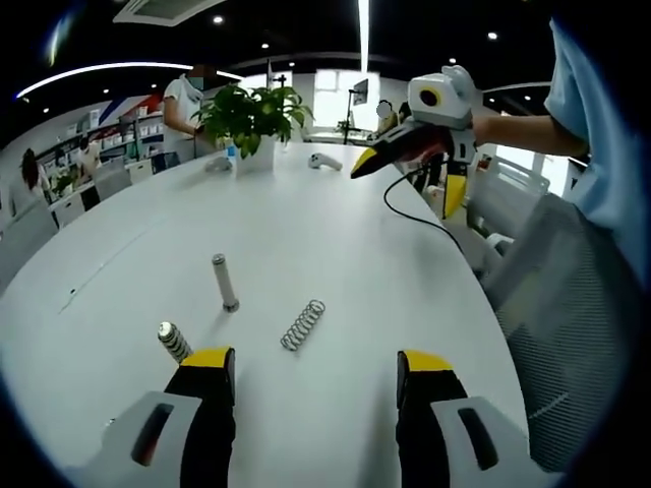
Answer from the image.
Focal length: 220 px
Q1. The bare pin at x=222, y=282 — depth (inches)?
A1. Roughly 6.7 inches

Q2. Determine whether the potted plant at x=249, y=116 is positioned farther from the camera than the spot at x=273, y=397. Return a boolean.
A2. True

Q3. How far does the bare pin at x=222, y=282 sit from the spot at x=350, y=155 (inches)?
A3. Roughly 44.8 inches

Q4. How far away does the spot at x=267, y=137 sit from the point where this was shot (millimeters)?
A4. Roughly 616 millimeters

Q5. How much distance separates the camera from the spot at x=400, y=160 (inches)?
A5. Roughly 10.0 inches

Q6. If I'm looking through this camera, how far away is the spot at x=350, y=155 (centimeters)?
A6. Roughly 111.8 centimeters

